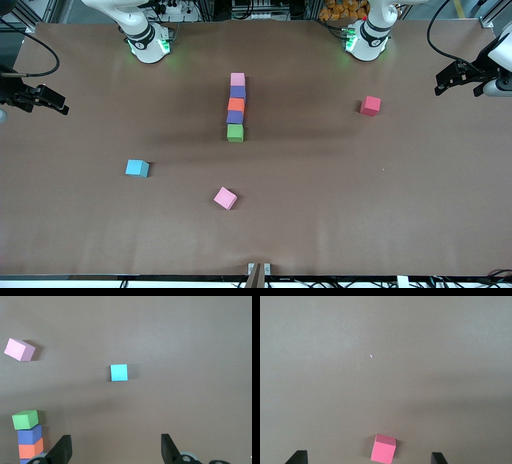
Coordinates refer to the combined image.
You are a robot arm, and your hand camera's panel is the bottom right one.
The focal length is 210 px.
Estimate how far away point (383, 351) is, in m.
0.614
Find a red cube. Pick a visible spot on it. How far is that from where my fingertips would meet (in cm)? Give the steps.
Where the fingertips would meet: pixel (369, 462), depth ≈ 16.4 cm
Red cube: pixel (383, 449), depth ≈ 59.8 cm
Ahead = object depth - fingertip depth = 59.8 - 16.4 = 43.4 cm
Right of the fingertips ≈ 1.4 cm
Down from the fingertips ≈ 12.5 cm
Total distance = √(ahead² + right² + down²) = √(43.4² + 1.4² + 12.5²) = 45.2 cm
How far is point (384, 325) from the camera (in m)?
0.604
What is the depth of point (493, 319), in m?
0.602
